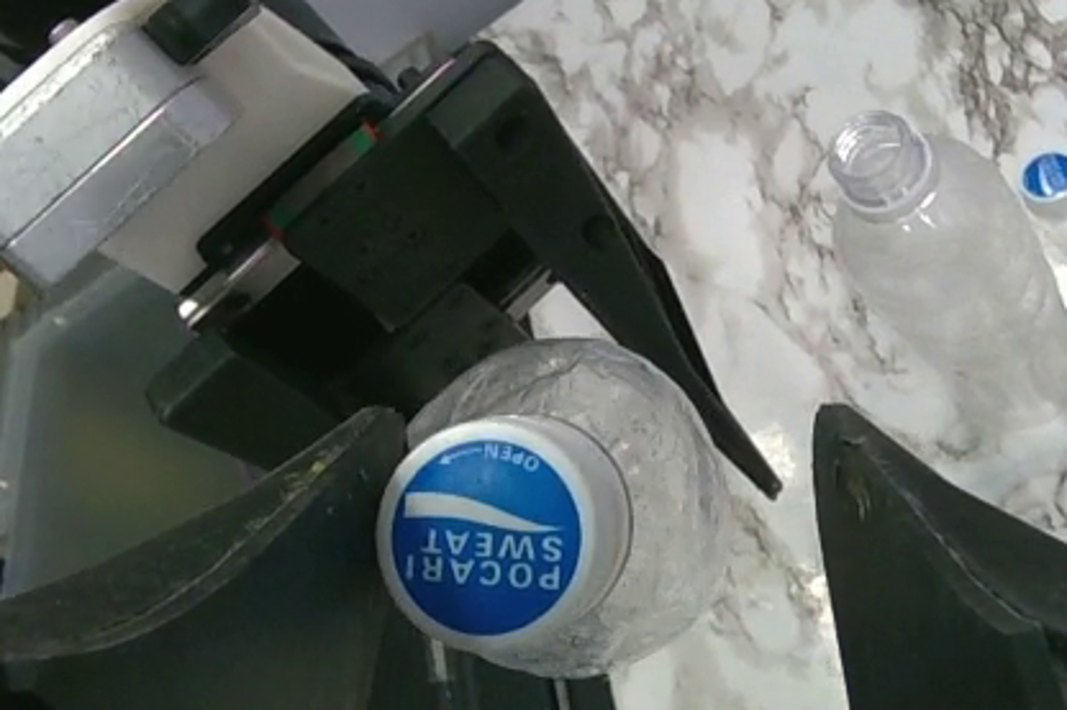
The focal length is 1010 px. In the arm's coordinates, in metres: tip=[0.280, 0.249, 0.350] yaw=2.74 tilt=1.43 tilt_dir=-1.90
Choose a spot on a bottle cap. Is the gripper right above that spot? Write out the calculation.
Bottle cap: at (506, 508)
Going straight down, the gripper lands at: (615, 434)
Gap right in the picture ~ -0.001 m
Gap up in the picture ~ -0.019 m
Picture right, in the arm's axes = (cos(yaw), sin(yaw)) = (cos(2.74), sin(2.74)) = (-0.920, 0.391)
Picture up, in the arm's axes = (-sin(yaw), cos(yaw)) = (-0.391, -0.920)
Move = gap right * picture right + gap up * picture up = -0.001 * (-0.920, 0.391) + (-0.019) * (-0.391, -0.920) = (0.008, 0.017) m
Goal = tip + move = (0.280, 0.249) + (0.008, 0.017) = (0.288, 0.266) m
Length of the move = sqrt(0.008**2 + 0.017**2) = 0.019 m
Lined up (within 0.02 m)? 0.019 < 0.02, so yes
